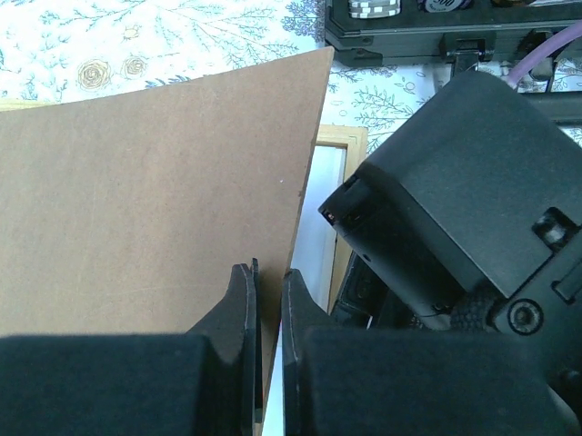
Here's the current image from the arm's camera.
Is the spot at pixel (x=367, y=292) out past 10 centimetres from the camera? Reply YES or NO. YES
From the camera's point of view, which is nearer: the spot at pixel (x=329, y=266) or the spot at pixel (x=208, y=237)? spot at pixel (x=208, y=237)
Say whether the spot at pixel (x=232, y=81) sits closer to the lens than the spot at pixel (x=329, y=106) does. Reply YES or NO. YES
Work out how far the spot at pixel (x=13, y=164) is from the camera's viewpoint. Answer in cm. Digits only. 24.2
